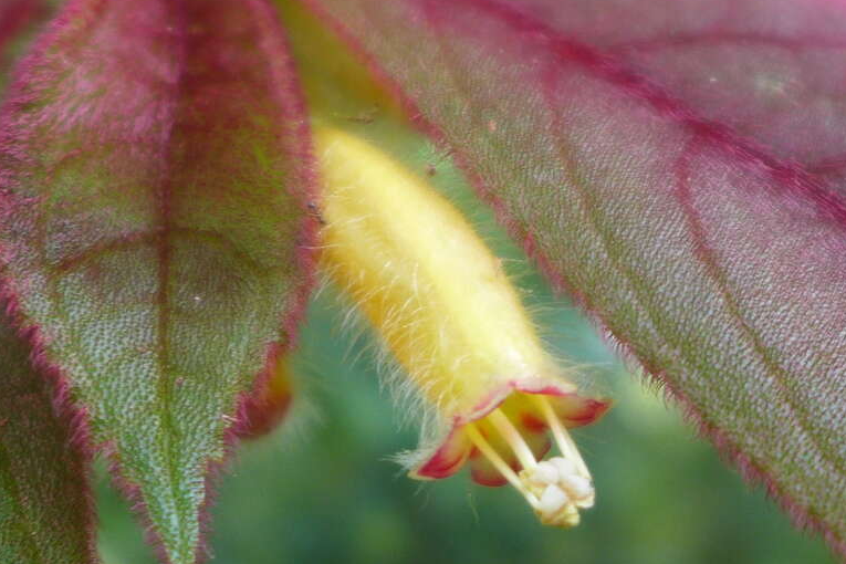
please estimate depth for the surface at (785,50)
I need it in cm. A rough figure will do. Approximately 11 centimetres.
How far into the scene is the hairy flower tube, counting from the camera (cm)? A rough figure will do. Approximately 11 centimetres.
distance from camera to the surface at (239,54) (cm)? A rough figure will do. Approximately 12 centimetres.
